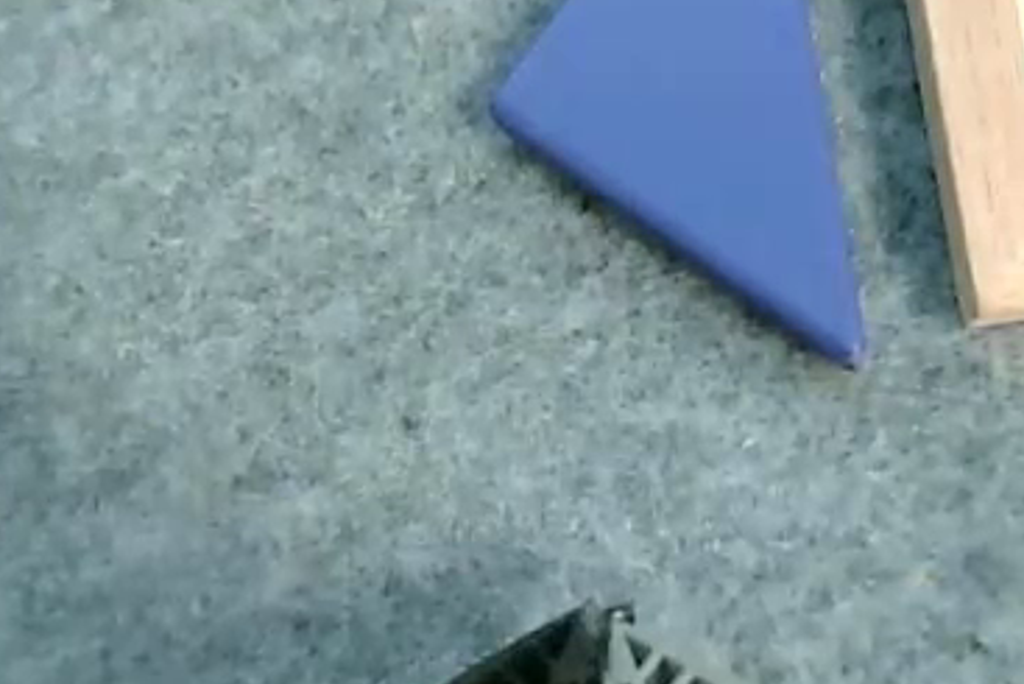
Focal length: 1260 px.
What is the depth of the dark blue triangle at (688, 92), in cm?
13.0
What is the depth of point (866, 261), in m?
0.134
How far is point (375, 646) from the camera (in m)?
0.135
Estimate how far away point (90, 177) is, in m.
0.142
